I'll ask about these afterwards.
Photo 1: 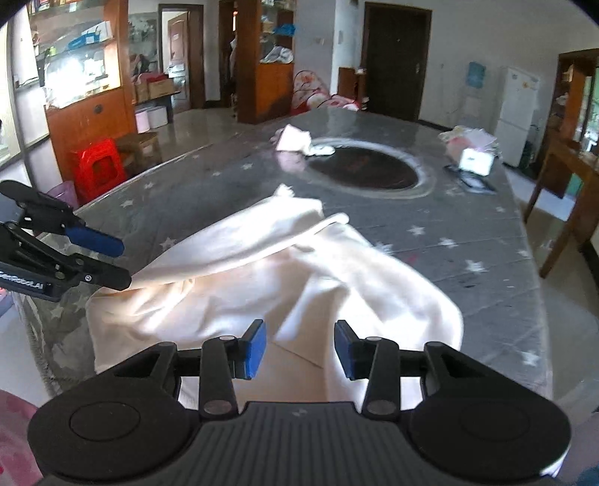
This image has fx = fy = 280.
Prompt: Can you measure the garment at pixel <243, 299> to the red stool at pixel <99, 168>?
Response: Roughly 1856 mm.

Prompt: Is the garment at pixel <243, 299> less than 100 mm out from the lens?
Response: No.

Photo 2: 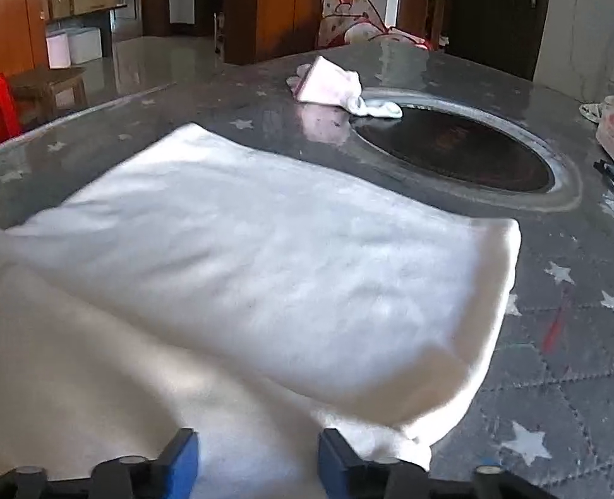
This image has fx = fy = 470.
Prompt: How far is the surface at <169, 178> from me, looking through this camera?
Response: Roughly 333 mm.

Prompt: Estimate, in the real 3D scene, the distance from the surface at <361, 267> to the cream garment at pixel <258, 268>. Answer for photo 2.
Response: Roughly 58 mm.

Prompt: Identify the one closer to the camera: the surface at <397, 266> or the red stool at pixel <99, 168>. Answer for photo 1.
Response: The surface at <397, 266>.

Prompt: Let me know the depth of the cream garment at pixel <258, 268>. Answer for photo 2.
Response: Roughly 255 mm.

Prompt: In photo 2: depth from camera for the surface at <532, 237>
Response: Roughly 333 mm.

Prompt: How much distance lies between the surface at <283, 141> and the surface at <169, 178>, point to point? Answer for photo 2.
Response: Roughly 131 mm.

